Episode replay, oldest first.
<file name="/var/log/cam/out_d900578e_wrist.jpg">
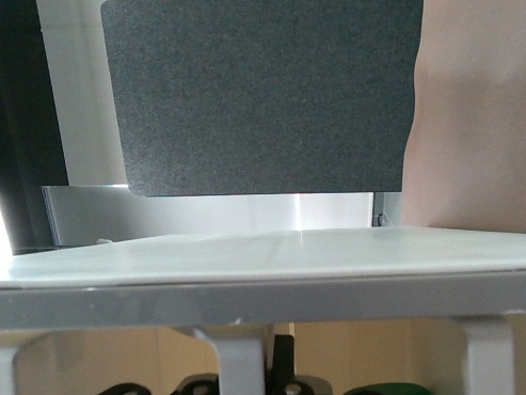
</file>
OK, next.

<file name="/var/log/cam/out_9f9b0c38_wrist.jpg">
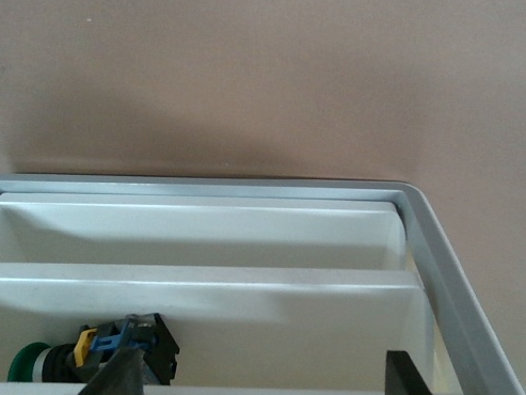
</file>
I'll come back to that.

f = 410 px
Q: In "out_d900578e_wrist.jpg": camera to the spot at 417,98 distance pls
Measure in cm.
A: approximately 47.7 centimeters
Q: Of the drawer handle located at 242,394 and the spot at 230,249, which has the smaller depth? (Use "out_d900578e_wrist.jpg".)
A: the drawer handle located at 242,394
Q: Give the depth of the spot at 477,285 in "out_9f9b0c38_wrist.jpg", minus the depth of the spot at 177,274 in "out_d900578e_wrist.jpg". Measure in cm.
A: 19.8 centimeters
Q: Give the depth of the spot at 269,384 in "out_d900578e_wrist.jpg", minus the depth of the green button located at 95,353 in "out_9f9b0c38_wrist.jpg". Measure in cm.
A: -9.0 centimeters
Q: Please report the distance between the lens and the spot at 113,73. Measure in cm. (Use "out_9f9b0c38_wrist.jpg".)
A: approximately 24.2 centimeters
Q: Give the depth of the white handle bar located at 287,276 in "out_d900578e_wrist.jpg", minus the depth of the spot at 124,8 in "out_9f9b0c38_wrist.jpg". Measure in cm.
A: -12.4 centimeters
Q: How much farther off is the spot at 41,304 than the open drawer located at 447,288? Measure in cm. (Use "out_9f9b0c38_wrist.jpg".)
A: approximately 3.2 centimeters
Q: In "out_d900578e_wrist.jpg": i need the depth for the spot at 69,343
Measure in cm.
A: approximately 13.5 centimeters
